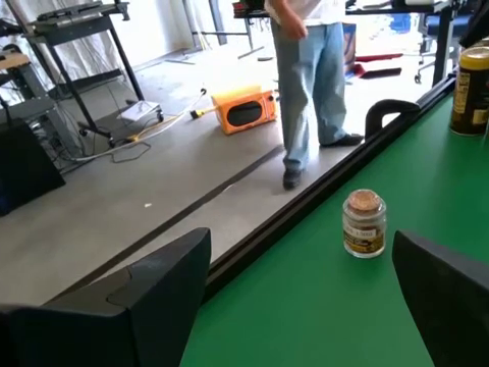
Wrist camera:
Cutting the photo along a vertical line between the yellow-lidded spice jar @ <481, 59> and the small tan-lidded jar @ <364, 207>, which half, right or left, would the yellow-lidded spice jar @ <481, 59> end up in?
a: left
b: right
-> b: right
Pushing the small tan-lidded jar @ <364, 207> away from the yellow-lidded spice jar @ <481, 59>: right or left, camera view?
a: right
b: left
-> b: left
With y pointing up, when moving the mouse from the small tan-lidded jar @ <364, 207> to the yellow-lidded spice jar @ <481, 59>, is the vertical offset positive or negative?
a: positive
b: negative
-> a: positive
